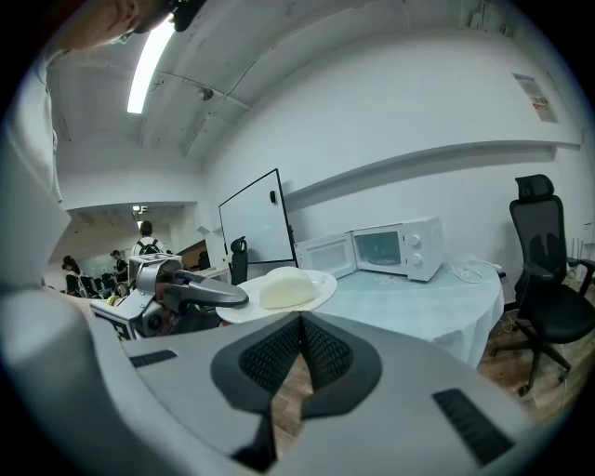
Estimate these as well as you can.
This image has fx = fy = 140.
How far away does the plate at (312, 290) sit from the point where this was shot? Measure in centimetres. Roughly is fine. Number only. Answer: 19
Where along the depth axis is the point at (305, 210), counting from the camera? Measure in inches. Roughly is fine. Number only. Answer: 60
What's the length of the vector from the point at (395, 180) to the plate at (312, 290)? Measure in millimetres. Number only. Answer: 1274
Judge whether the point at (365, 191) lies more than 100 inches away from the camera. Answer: No.
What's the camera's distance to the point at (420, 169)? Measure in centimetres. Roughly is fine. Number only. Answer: 87
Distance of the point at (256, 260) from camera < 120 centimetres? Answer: No.
